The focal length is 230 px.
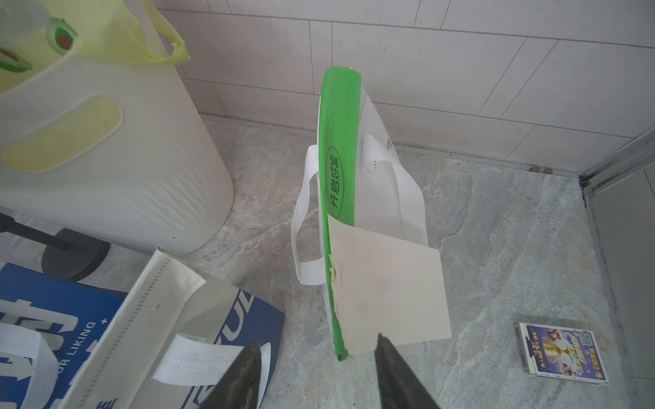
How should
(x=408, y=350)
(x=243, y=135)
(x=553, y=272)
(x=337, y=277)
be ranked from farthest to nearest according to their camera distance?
(x=243, y=135) > (x=553, y=272) > (x=408, y=350) > (x=337, y=277)

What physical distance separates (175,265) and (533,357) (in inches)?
17.42

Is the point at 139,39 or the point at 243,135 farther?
the point at 243,135

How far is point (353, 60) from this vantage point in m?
0.386

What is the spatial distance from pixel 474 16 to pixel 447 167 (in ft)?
0.761

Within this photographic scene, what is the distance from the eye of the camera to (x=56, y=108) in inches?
6.91

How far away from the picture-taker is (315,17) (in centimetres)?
34.6

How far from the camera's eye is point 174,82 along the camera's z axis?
0.875 ft

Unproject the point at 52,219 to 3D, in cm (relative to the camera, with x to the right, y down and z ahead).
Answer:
(-28.8, 0.2, 24.9)

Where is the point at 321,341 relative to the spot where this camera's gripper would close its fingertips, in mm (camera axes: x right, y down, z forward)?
(6, 128, 258)

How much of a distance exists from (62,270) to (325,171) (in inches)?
21.52

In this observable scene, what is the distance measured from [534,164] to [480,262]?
26.6cm

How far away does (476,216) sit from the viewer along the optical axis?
42.0cm

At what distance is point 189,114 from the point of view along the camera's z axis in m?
0.306

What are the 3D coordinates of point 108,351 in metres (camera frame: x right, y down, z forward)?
(-0.109, 0.065, 0.120)

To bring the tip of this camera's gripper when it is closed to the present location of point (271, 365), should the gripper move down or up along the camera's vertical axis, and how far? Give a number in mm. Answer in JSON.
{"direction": "down", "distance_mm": 139}

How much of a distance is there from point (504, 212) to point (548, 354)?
214mm

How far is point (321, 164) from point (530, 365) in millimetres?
391

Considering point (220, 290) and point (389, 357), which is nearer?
point (389, 357)

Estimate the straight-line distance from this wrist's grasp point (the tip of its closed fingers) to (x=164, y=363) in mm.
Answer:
117

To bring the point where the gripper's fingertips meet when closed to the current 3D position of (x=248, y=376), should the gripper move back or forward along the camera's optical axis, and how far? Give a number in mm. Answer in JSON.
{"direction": "back", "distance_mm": 20}

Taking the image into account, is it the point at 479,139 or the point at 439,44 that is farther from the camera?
the point at 479,139

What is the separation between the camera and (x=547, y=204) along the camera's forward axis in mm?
420

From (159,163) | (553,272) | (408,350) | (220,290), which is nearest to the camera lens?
(220,290)

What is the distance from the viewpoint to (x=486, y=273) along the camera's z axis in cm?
37.7

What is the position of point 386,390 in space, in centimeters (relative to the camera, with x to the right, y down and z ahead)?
(2.4, 5.5, 7.8)

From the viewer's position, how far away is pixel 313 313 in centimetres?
37.1
